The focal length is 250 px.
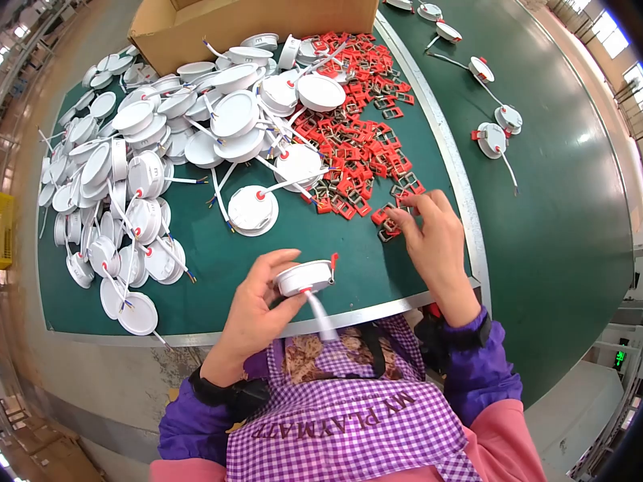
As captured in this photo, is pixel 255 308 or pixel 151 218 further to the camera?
pixel 151 218

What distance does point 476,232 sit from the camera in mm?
352

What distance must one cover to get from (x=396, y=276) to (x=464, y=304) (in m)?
0.109

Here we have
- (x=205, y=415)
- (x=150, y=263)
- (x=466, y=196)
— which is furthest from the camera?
(x=466, y=196)

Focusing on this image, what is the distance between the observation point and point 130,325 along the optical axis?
10.76 inches

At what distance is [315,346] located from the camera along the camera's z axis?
0.365 meters

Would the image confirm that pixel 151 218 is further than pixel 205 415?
Yes

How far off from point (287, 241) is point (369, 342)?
200 millimetres

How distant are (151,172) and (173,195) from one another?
83 millimetres

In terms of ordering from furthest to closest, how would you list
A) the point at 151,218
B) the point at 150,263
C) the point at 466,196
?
the point at 466,196, the point at 150,263, the point at 151,218

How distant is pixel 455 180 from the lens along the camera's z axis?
356 mm

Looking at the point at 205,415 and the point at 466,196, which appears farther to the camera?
the point at 466,196

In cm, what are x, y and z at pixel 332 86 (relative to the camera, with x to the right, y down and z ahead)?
(2.0, -23.6, 32.4)

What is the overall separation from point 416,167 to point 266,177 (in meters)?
0.229

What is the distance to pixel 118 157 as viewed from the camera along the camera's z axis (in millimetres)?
232

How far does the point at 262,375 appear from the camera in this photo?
0.330 meters

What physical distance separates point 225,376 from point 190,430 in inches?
4.19

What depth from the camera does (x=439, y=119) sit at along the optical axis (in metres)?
0.368

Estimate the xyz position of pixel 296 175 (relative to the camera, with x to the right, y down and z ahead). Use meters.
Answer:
(-0.032, -0.086, 0.317)

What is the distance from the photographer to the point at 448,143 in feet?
1.191

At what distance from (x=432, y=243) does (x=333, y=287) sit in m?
0.143

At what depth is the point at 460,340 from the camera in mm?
261

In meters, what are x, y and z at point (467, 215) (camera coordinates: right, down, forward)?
(0.236, -0.040, 0.347)
